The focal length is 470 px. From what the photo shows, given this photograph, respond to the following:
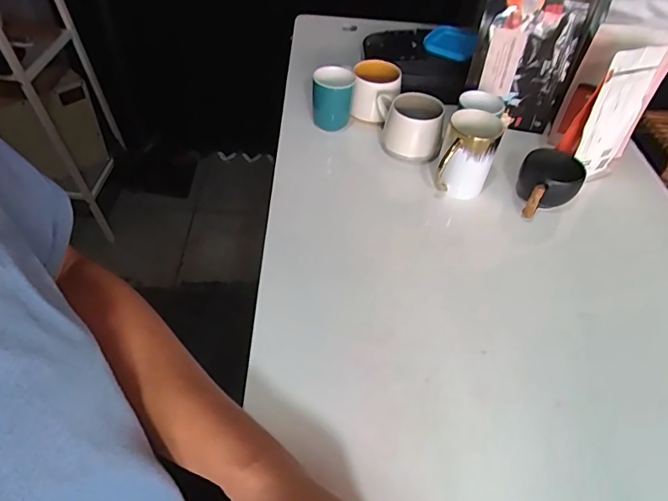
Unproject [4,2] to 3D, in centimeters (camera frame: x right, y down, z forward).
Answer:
(-95.9, -72.1, 138.2)

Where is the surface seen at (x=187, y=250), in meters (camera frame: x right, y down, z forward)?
(-0.579, -0.002, 1.873)

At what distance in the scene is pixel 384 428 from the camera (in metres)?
0.437

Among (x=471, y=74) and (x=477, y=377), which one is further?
(x=471, y=74)

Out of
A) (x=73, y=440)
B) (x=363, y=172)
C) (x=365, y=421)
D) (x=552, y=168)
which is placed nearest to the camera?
(x=73, y=440)

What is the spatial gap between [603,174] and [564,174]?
5.49 inches

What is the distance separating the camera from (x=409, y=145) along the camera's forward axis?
718 mm

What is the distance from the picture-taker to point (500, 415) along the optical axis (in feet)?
1.513

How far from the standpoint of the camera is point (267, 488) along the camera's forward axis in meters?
0.266

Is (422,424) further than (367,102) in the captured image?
No

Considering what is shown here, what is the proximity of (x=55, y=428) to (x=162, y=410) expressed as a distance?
0.118m

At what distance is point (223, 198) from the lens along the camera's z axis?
78.30 inches

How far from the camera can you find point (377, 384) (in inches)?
18.55

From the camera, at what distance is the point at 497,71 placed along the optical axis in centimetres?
74.0

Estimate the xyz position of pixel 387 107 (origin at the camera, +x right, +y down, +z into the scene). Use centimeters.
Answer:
(8.3, -22.2, 73.6)

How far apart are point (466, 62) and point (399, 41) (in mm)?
153

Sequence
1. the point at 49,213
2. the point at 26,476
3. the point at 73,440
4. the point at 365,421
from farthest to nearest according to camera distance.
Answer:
the point at 365,421 → the point at 49,213 → the point at 73,440 → the point at 26,476

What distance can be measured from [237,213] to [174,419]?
64.70 inches

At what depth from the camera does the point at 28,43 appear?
1467 mm

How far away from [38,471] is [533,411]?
431mm

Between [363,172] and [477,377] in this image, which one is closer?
[477,377]

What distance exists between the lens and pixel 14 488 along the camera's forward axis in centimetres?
16.6

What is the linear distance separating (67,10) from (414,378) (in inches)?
62.85
